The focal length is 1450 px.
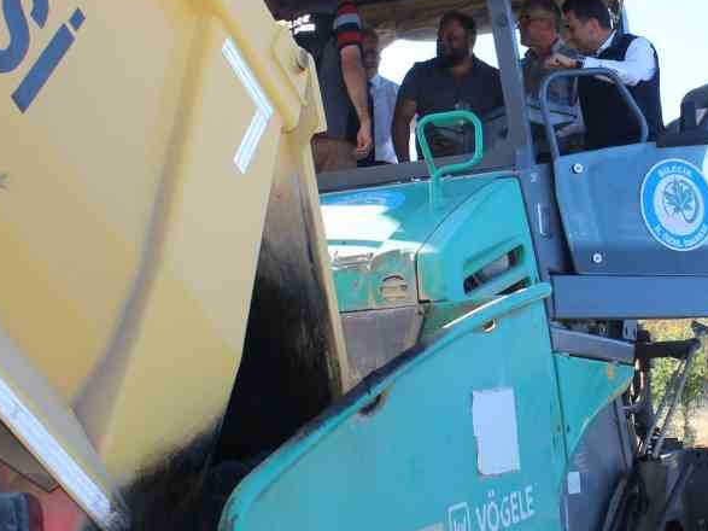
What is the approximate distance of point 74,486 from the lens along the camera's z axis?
9.22ft

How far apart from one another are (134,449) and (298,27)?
327 centimetres

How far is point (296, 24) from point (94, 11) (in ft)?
10.5

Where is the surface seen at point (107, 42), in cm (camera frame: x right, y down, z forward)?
(-47, -44, 293)

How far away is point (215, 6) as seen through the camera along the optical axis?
322 cm

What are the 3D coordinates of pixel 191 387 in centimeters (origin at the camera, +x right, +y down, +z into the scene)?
(-33, 25, 312)

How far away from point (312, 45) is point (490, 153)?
1.04 m

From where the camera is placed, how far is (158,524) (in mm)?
3186

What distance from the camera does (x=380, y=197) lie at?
506cm

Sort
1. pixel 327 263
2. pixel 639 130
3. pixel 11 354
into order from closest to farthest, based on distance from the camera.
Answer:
pixel 11 354 < pixel 327 263 < pixel 639 130

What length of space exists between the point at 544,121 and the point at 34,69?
2870 millimetres

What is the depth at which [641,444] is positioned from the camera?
19.9ft

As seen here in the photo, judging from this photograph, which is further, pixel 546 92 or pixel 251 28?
pixel 546 92

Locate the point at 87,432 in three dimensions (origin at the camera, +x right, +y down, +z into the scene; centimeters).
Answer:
(-49, 31, 285)

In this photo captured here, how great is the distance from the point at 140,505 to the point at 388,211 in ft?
6.59

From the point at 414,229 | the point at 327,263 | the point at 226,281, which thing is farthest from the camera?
the point at 414,229

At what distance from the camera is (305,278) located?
3.70 metres

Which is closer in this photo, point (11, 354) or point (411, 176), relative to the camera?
point (11, 354)

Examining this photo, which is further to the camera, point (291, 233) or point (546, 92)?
point (546, 92)

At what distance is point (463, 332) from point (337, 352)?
0.40 m

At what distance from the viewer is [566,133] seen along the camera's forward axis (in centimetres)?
560

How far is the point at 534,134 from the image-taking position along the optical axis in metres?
5.33

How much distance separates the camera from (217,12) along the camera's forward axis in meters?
3.24
